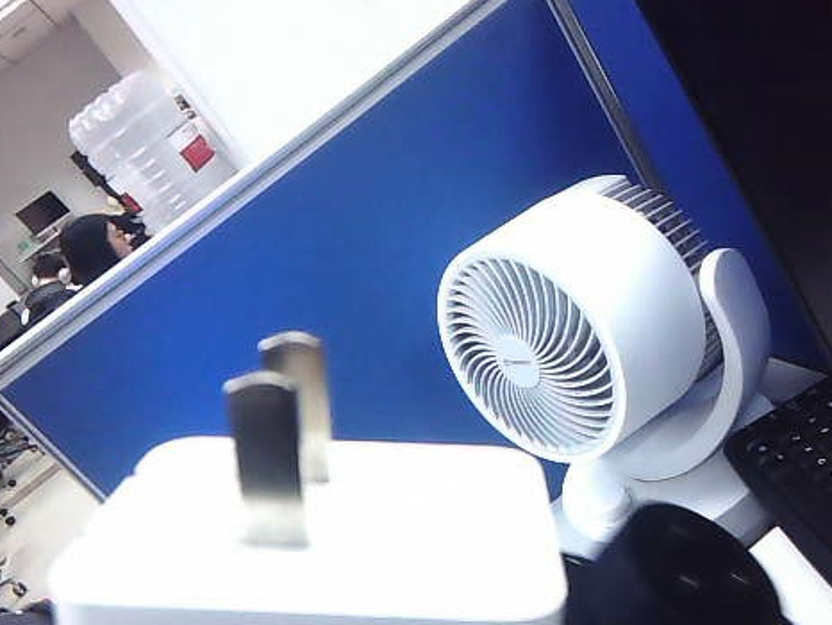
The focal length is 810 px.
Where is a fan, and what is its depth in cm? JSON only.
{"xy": [606, 338], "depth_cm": 53.9}
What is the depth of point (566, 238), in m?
0.565
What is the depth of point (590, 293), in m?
0.540
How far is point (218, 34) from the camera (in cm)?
153.4
